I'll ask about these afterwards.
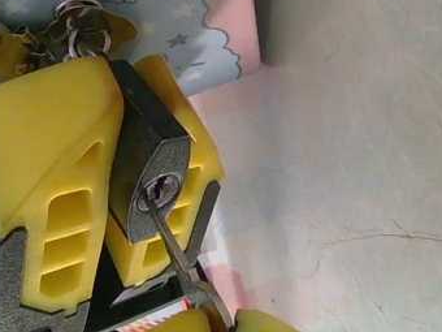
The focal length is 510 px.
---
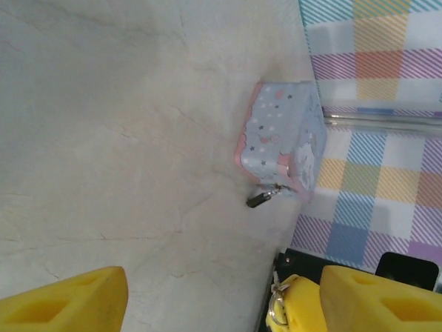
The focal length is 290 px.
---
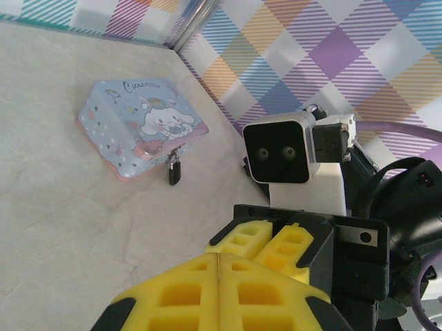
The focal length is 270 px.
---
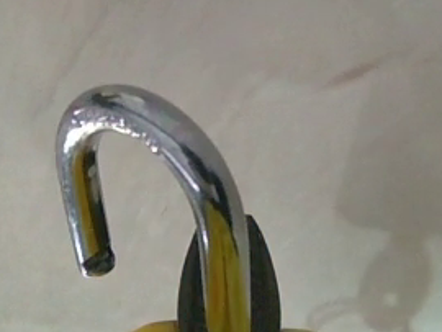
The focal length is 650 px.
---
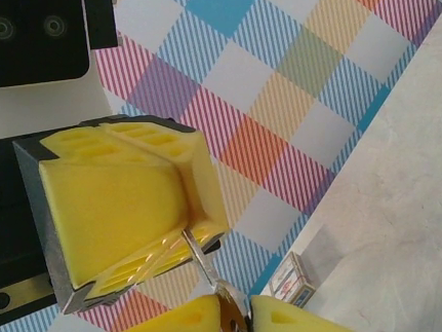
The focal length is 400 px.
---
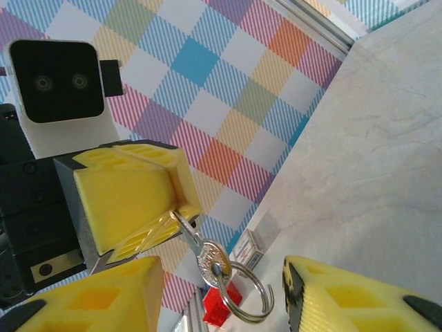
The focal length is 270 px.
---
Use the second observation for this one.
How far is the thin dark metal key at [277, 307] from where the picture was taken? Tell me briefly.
14.6 cm, roughly.

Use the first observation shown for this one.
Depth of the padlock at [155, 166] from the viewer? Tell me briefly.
Roughly 10.6 cm from the viewpoint.

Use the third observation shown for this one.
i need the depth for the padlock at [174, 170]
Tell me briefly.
It's roughly 44.4 cm from the lens.

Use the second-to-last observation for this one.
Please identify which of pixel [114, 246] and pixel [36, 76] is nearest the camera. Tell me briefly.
Looks like pixel [114, 246].

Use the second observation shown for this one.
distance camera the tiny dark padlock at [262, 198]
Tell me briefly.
42.6 cm.

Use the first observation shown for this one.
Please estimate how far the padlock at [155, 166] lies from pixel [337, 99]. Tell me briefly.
Roughly 6.9 cm in a straight line.

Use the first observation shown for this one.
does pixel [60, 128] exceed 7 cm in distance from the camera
yes

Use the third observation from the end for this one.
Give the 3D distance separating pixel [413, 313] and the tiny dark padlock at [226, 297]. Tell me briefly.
5.5 cm

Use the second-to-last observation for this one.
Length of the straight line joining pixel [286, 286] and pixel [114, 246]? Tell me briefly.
Looks like 46.5 cm.

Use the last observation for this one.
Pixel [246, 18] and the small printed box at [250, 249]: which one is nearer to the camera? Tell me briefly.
The small printed box at [250, 249] is closest.

